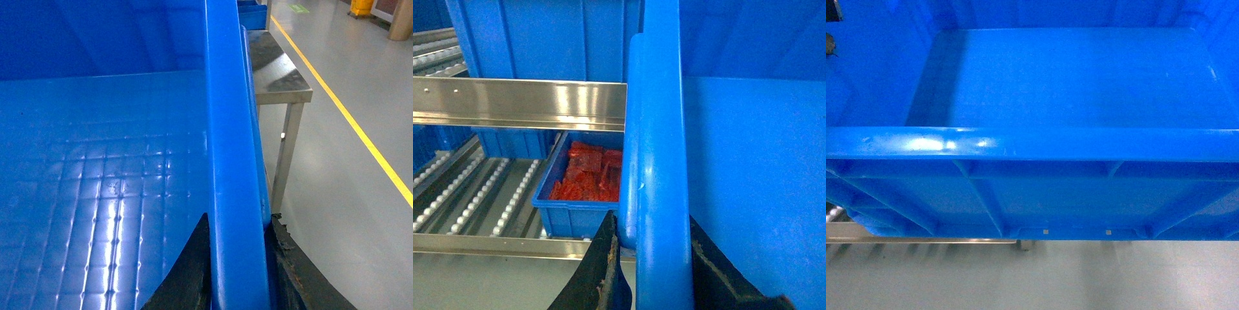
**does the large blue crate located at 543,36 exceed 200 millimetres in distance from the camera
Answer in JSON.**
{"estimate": true}

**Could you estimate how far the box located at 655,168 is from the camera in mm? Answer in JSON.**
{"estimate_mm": 80}

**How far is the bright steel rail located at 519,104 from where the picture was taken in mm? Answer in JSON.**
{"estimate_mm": 486}

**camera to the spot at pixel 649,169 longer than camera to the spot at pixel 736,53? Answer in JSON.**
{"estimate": false}

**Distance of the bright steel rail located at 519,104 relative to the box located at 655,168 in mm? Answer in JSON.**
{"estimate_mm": 469}

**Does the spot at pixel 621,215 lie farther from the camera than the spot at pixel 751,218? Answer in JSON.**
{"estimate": false}

